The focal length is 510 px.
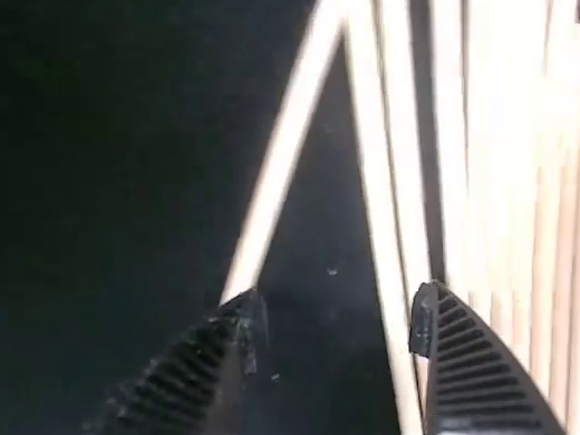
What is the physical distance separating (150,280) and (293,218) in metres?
0.04

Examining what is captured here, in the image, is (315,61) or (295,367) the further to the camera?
(295,367)

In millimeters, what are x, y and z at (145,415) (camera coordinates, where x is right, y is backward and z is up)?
(-25, -87, -34)

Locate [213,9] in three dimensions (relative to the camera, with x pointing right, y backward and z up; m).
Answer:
(-0.017, -0.115, 0.046)

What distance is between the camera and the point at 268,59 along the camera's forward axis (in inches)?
4.63

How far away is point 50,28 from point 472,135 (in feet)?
0.33

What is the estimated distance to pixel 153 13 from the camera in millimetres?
115

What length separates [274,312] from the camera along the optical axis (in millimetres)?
137

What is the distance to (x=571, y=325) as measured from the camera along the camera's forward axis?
5.45 inches

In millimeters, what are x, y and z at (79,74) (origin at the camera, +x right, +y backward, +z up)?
(-48, -119, 33)

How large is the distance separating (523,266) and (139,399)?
0.10 meters

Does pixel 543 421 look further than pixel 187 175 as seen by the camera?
No

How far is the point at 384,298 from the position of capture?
0.14 metres

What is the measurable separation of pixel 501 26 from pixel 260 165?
64 millimetres

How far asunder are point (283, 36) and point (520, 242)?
0.08 m

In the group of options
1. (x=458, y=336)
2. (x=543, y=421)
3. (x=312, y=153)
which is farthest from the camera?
(x=312, y=153)

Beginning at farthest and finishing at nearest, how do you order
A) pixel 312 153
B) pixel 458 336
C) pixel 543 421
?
pixel 312 153 → pixel 458 336 → pixel 543 421

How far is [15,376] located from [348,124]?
0.374 ft

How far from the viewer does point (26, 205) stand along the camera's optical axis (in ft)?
0.42

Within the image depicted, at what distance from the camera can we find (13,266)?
132 millimetres

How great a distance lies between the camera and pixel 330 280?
0.442ft

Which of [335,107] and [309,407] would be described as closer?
[335,107]

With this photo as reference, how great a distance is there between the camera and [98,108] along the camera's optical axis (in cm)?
12.1
